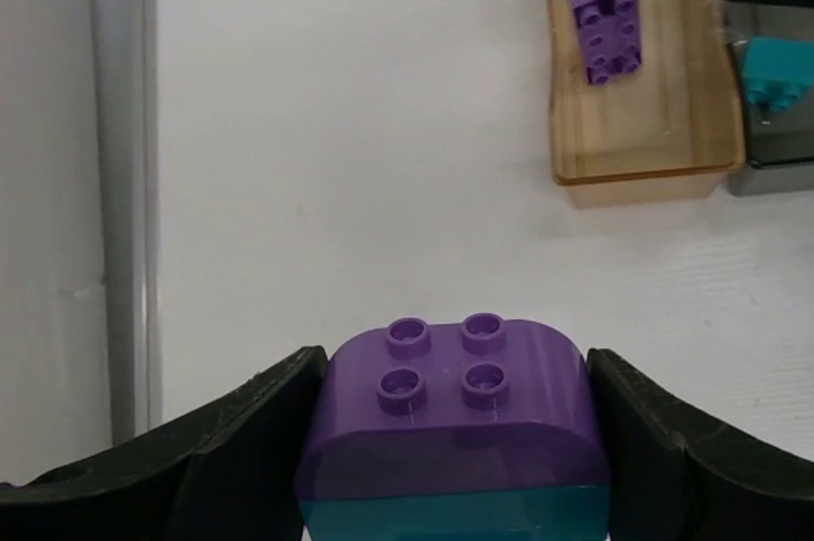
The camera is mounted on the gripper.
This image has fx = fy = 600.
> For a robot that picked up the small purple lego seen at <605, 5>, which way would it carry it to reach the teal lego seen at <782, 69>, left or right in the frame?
right
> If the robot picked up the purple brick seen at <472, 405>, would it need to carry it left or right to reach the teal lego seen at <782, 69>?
right
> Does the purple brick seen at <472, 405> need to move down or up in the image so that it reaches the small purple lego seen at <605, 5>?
up
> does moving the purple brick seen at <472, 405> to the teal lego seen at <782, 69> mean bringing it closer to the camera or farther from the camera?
farther
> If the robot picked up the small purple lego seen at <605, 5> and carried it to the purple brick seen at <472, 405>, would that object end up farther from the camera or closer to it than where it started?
closer
